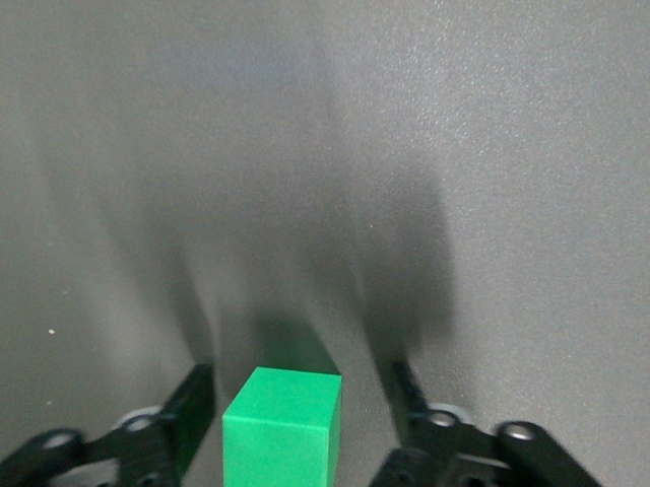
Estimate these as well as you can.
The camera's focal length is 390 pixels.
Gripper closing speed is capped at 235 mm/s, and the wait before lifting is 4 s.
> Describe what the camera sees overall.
A bright green block sits at the bottom of the view, between the two black fingers of a gripper. The rest of the view is a plain grey surface with soft, blurry shadows spreading across it.
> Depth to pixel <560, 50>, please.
4.8 inches
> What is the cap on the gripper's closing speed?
The gripper's closing speed is capped at 235 mm/s.
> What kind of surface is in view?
A plain, slightly shiny grey surface
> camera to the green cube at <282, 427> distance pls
4.8 inches
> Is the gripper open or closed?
Open
